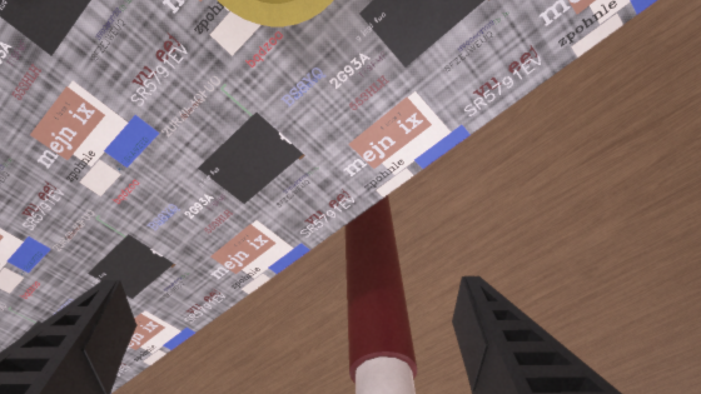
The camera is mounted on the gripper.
[request] From the camera's point of view, is the point at (347,115) more than 0.6 m away? True or false?
[reply] false
[request] From the camera's point of view, is the point at (592,292) more than 0.7 m away? True or false?
[reply] true
[request] From the camera's point of view, is the point at (608,176) more than 0.9 m away? True or false?
[reply] true
